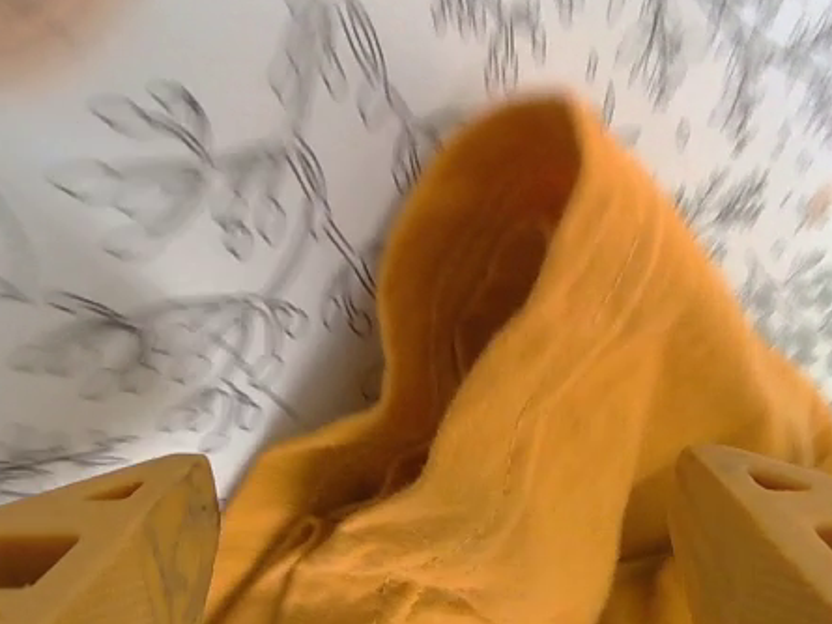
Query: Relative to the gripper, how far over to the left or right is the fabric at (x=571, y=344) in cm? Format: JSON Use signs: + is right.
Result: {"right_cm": 1.8}
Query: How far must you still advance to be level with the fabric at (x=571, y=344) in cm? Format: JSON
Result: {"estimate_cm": 1.5}
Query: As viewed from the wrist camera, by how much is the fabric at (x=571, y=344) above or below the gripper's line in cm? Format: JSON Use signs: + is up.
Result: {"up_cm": 1.1}
